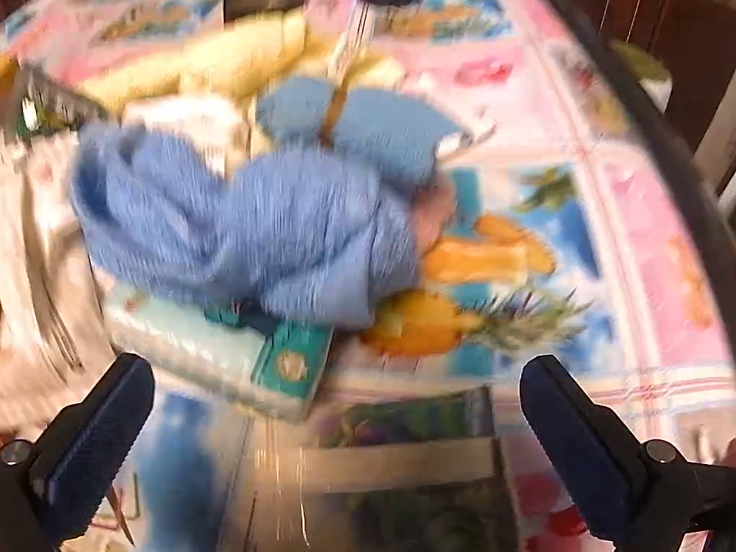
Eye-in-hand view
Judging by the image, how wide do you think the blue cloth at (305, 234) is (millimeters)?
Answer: 45 millimeters.
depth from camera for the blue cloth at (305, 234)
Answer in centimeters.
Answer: 13.0 centimeters.
